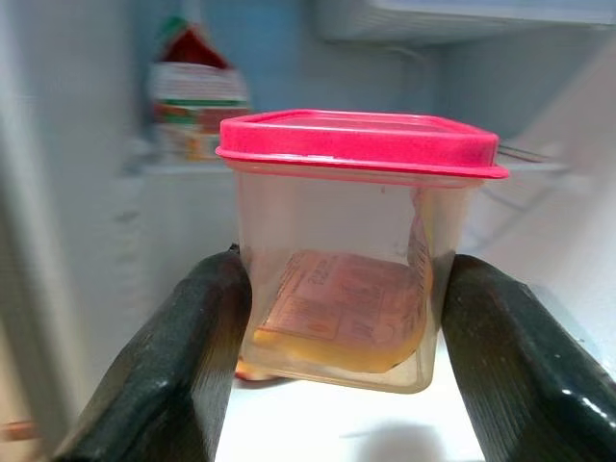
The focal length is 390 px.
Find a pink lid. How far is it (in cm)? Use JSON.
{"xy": [405, 143], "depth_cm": 7.5}
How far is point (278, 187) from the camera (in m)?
0.09
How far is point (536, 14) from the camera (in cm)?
25.4
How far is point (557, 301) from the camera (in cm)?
33.2
